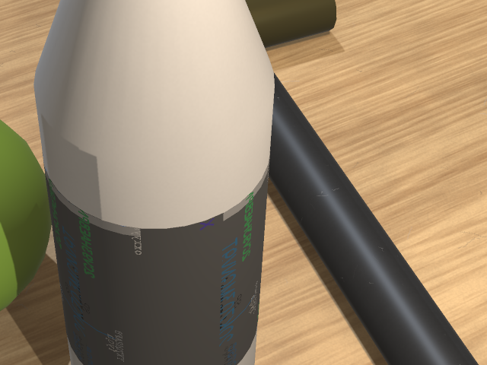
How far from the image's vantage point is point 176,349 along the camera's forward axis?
1.051ft

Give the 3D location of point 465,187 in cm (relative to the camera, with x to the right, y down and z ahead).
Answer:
(8.8, 0.2, 45.4)

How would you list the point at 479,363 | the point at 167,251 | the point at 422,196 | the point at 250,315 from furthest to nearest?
the point at 422,196
the point at 479,363
the point at 250,315
the point at 167,251

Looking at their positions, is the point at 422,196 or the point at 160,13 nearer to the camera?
the point at 160,13

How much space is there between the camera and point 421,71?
501 millimetres

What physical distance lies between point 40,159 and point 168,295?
0.17 m

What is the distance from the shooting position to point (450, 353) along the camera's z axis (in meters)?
0.37

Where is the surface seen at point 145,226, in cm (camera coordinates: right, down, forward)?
(-2.4, 1.1, 28.1)

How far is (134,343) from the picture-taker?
318 millimetres

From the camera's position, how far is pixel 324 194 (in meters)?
0.41

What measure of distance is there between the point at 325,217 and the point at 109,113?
0.16 meters

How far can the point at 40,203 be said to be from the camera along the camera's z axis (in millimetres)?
377

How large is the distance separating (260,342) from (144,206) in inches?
5.38

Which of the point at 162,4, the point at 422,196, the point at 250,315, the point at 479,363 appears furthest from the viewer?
the point at 422,196

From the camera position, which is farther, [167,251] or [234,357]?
[234,357]

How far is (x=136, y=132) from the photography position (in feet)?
0.86

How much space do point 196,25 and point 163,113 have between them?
2.2 cm

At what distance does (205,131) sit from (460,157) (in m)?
0.22

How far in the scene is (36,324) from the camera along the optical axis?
15.81 inches

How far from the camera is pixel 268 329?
403mm

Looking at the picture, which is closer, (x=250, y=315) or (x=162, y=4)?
(x=162, y=4)

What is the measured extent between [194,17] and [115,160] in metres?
0.04

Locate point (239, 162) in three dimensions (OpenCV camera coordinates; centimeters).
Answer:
(-0.1, -0.5, 27.8)
